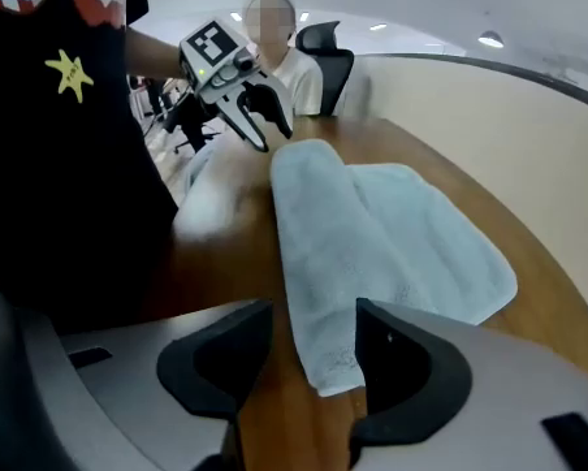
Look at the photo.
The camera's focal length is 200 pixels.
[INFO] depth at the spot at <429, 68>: 37 cm
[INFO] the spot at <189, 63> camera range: 17 cm
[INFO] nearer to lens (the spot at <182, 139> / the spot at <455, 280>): the spot at <455, 280>
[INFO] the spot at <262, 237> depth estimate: 23 cm
